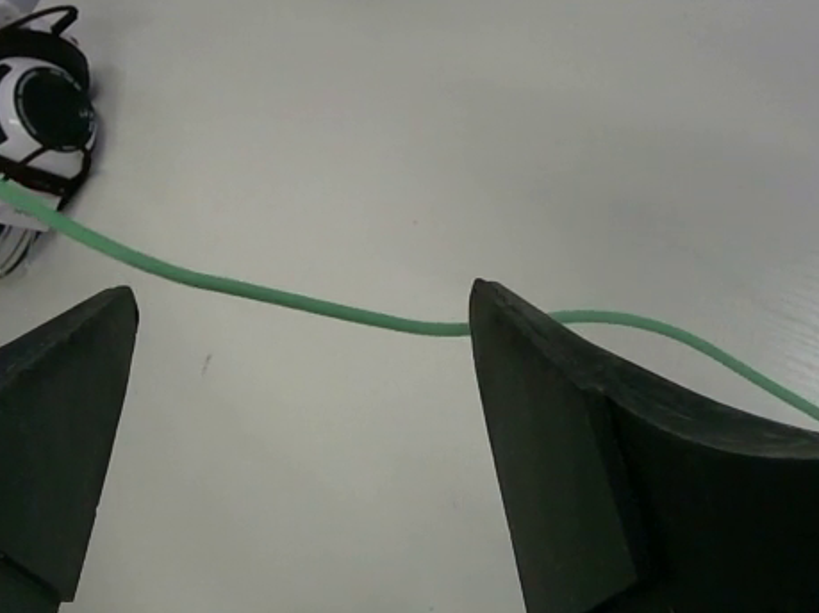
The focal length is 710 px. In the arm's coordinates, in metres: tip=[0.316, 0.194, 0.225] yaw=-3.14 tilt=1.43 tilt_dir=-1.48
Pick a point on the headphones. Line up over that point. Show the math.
Headphones: pixel (15, 109)
Going straight down, the gripper lands at: (548, 454)
Error right in the image ≈ -0.297 m
Error up in the image ≈ 0.240 m
Image right, in the arm's axes = (cos(yaw), sin(yaw)) = (cos(-3.14), sin(-3.14)) = (-1.000, -0.002)
Image up, in the arm's axes = (-sin(yaw), cos(yaw)) = (0.002, -1.000)
Move = error right · image right + error up · image up = -0.297 · (-1.000, -0.002) + 0.240 · (0.002, -1.000) = (0.297, -0.239) m
Goal = tip + move = (0.316, 0.194) + (0.297, -0.239) = (0.613, -0.045) m
Length of the move = √(0.297² + (-0.239)²) = 0.381 m
Already lined up (within 0.02 m)? 0.381 ≥ 0.02, so no
